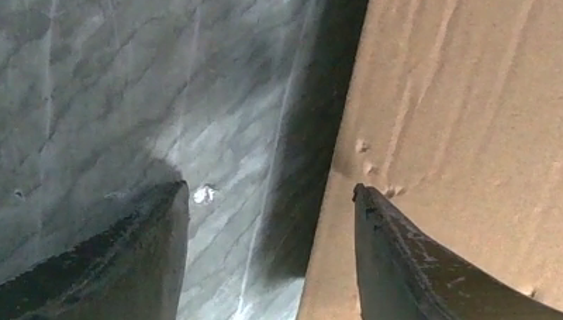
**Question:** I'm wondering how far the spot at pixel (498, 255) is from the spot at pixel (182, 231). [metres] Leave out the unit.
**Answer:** 0.084

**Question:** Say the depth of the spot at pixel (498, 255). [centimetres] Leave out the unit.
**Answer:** 16.3

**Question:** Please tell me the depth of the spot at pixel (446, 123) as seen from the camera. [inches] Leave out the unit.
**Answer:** 6.0

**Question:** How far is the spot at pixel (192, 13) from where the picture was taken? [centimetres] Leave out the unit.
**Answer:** 12.7

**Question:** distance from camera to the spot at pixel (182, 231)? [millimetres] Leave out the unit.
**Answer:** 152

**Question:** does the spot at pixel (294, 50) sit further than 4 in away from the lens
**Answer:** Yes

